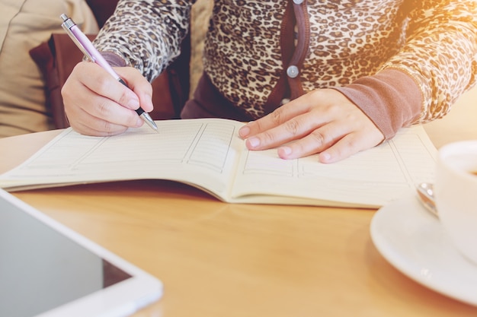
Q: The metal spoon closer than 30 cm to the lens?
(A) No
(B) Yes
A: A
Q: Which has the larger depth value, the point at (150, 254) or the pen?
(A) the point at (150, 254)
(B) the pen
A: B
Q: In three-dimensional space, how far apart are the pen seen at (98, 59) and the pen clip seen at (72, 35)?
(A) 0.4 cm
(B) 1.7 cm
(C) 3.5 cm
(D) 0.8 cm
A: C
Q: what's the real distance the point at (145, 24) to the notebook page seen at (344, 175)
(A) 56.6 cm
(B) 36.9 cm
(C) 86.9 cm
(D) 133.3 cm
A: B
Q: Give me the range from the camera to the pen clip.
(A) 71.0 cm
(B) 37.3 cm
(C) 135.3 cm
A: A
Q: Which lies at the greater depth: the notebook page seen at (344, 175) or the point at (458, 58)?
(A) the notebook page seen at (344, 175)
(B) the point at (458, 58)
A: B
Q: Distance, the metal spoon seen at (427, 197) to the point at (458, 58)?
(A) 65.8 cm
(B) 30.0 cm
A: B
